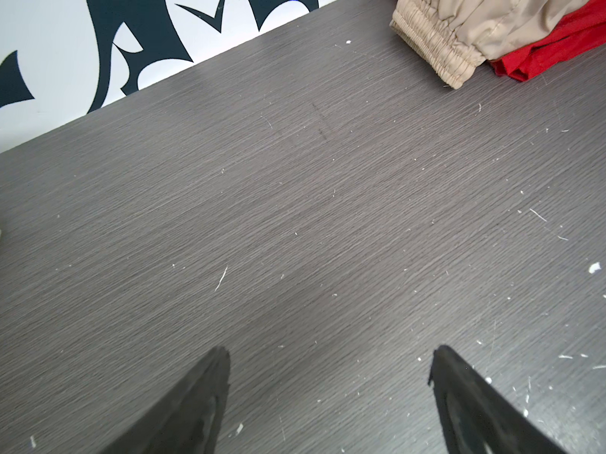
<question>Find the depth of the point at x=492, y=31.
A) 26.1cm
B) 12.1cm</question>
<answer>A</answer>
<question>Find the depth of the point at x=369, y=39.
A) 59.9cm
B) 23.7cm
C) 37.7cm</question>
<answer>C</answer>
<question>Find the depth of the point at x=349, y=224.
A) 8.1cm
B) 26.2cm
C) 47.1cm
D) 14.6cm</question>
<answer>B</answer>
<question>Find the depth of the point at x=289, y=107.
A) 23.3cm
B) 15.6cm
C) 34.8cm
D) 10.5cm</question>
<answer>C</answer>
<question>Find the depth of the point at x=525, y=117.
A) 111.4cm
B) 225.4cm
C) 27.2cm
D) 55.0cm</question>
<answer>C</answer>
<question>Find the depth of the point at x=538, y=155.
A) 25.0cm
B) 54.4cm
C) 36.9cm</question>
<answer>A</answer>
